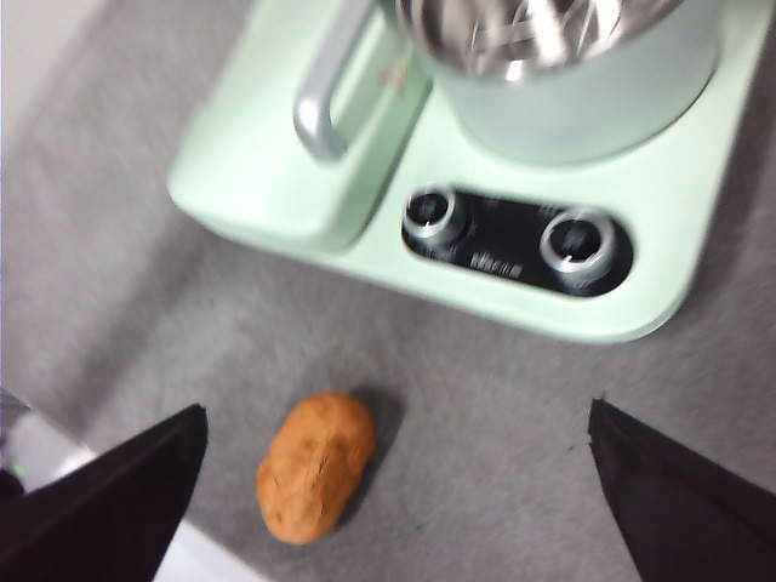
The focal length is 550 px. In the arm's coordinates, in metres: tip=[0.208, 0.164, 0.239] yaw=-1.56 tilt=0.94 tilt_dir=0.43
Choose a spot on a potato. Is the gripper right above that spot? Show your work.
Potato: pixel (317, 466)
Where the gripper would land: (591, 503)
Error right in the image ~ -0.140 m
Error up in the image ~ 0.020 m
Image right, in the arm's axes = (cos(yaw), sin(yaw)) = (cos(-1.56), sin(-1.56)) = (0.011, -1.000)
Image up, in the arm's axes = (-sin(yaw), cos(yaw)) = (1.000, 0.011)
Move = error right * image right + error up * image up = -0.140 * (0.011, -1.000) + 0.020 * (1.000, 0.011) = (0.018, 0.140) m
Goal = tip + move = (0.208, 0.164) + (0.018, 0.140) = (0.226, 0.304) m
Length of the move = sqrt(0.018**2 + 0.140**2) = 0.141 m
Lined up (within 0.02 m)? 0.141 >= 0.02, so no
